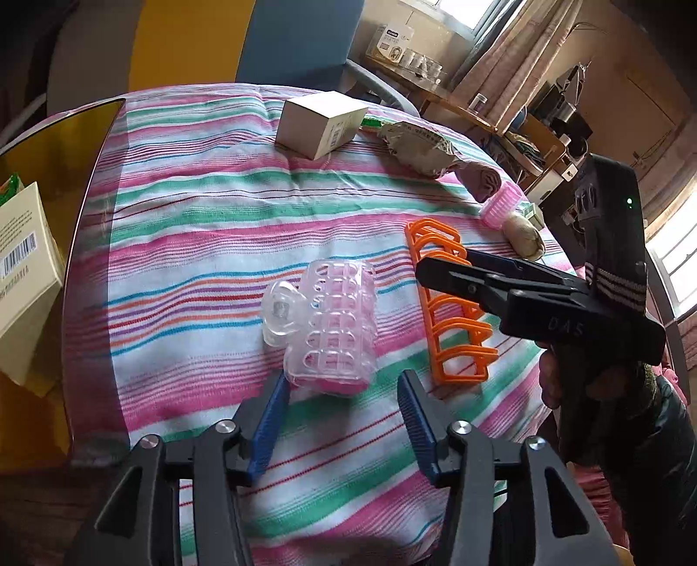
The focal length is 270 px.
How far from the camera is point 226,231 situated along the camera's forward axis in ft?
0.52

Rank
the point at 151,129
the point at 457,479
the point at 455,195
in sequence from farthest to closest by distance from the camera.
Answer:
the point at 455,195 → the point at 151,129 → the point at 457,479

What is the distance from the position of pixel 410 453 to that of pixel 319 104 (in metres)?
0.29

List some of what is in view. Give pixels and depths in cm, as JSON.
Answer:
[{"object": "pink curler", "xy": [333, 331], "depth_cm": 11.8}]

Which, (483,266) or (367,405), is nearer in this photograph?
(367,405)

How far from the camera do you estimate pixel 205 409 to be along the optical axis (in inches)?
4.11

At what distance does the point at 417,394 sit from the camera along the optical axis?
0.10m

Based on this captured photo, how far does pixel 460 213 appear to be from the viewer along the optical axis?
283 millimetres

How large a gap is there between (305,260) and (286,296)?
2.01 inches

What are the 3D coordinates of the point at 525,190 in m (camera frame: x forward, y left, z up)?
(1.539, -1.379, 0.857)

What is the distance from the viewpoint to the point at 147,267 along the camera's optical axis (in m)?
0.13

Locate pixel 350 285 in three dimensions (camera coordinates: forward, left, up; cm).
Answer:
(13.3, -0.4, 0.9)

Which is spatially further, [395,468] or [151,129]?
[151,129]

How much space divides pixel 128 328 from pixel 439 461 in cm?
15.1

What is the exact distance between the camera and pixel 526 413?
0.566ft

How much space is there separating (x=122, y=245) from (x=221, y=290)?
80mm

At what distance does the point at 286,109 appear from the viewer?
202mm

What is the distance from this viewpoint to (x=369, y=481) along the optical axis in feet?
0.37
